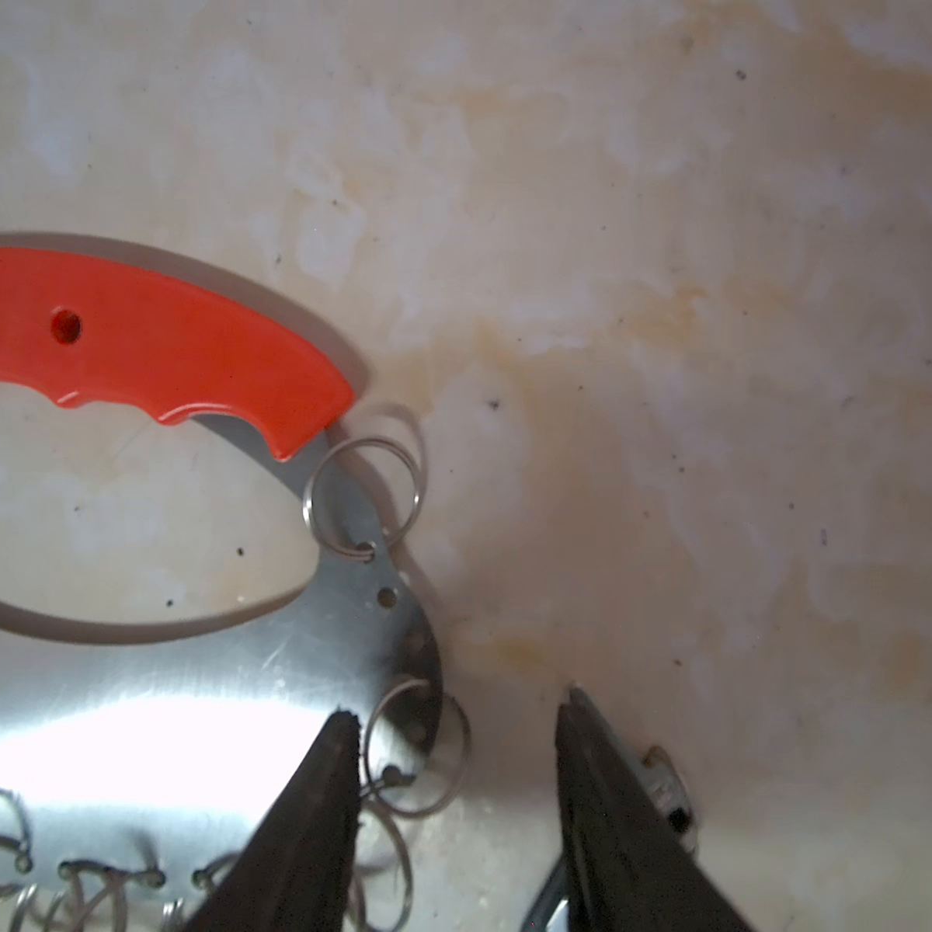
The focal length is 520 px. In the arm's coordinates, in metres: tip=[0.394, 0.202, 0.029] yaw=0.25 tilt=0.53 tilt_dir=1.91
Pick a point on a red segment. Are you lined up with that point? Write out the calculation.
Red segment: pixel (73, 339)
Where the gripper would land: (454, 715)
Gap right in the image ≈ -0.079 m
Gap up in the image ≈ 0.075 m
Image right, in the arm's axes = (cos(yaw), sin(yaw)) = (cos(0.25), sin(0.25)) = (0.969, 0.247)
Image up, in the arm's axes = (-sin(yaw), cos(yaw)) = (-0.247, 0.969)
Move = gap right · image right + gap up · image up = -0.079 · (0.969, 0.247) + 0.075 · (-0.247, 0.969) = (-0.095, 0.053) m
Target = tip + move = (0.394, 0.202) + (-0.095, 0.053) = (0.299, 0.255) m
Length of the move = √((-0.095)² + 0.053²) = 0.109 m
Lined up (within 0.02 m)? 0.109 ≥ 0.02, so no
